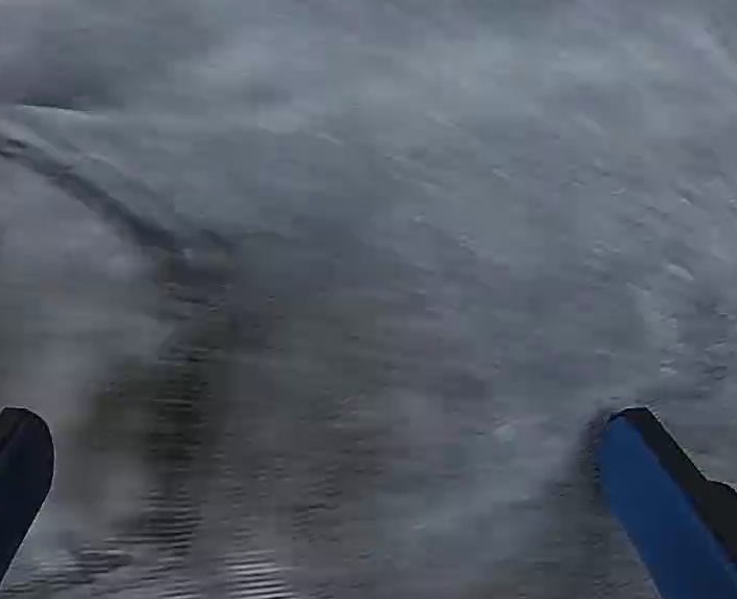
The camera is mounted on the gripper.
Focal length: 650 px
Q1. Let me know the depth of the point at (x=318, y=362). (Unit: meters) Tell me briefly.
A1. Around 0.121 metres.

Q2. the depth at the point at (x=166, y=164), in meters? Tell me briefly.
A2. Maybe 0.128 metres.

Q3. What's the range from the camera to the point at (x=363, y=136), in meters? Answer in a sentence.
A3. I'd estimate 0.131 metres.

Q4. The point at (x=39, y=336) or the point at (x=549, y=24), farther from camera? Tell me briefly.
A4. The point at (x=549, y=24), by depth.

